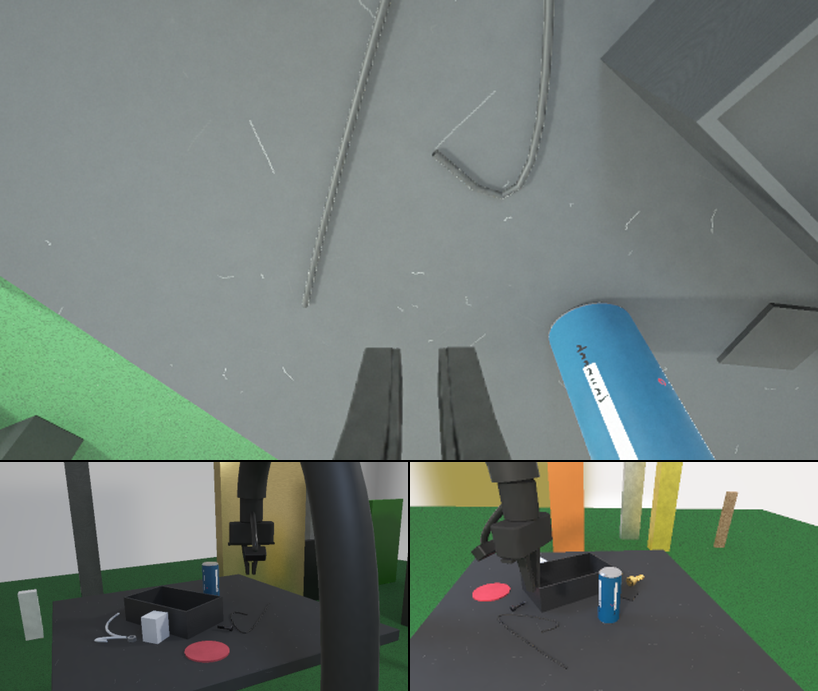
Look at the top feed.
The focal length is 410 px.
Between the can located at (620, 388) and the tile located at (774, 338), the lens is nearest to the can.
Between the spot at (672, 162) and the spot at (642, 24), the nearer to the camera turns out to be the spot at (642, 24).
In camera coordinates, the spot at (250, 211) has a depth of 217 mm.
